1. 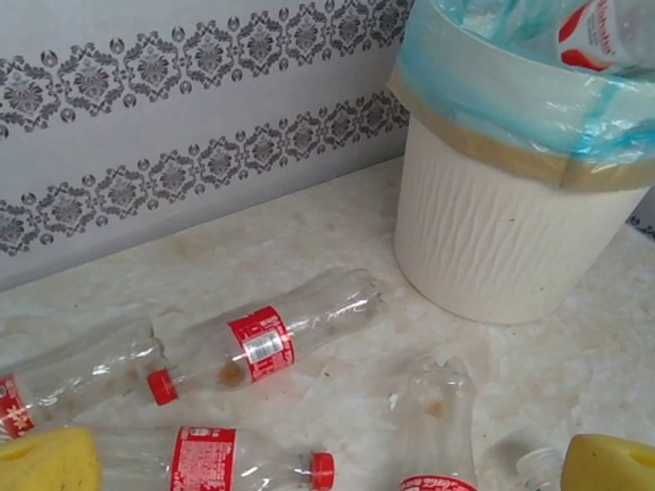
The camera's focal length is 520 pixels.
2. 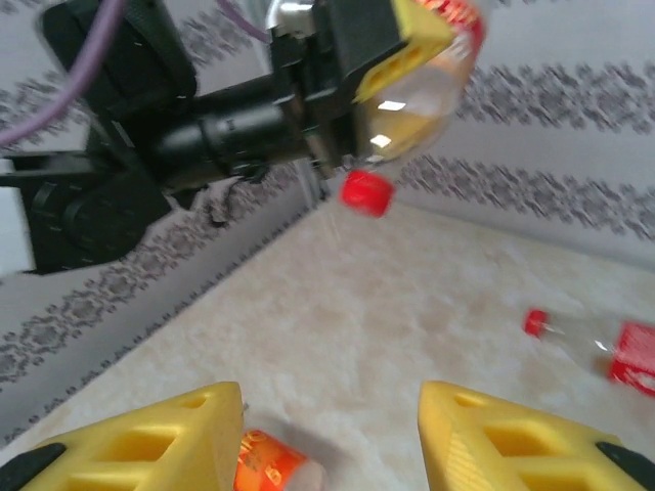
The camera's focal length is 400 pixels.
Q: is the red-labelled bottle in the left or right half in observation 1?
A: left
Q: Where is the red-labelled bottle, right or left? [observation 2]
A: right
